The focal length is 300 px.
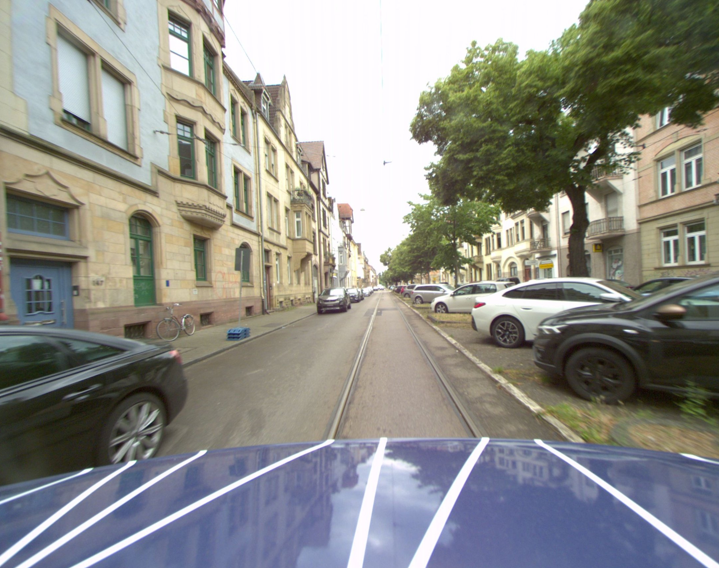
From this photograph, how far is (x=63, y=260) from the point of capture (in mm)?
7227

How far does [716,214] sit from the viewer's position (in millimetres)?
12162

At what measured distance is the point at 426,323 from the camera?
38.7 feet

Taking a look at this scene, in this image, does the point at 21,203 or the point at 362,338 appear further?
the point at 362,338

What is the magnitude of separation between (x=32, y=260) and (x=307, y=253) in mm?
17649

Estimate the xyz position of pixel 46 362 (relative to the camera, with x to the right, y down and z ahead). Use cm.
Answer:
(-229, 58, 243)

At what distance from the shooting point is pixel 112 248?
8433 millimetres

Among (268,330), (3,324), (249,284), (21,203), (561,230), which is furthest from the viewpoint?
(561,230)

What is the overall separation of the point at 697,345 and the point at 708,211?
16689 millimetres

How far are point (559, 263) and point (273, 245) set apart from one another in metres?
22.9

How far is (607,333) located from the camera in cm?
314

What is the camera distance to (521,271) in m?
31.7

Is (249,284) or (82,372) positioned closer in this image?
(82,372)

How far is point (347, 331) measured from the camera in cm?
1132

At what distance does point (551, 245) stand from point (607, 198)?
7.02m

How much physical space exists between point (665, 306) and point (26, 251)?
10566 mm

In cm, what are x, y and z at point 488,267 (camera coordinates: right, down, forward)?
(1906, -238, 4258)

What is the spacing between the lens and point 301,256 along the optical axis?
944 inches

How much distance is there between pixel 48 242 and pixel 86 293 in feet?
4.19

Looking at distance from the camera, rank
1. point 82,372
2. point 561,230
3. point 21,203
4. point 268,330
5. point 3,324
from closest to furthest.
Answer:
point 82,372, point 3,324, point 21,203, point 268,330, point 561,230

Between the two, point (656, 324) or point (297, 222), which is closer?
point (656, 324)

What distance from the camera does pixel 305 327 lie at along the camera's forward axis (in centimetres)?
1368

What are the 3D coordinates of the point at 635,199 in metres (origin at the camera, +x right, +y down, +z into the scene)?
(16.06, -4.88, 16.18)
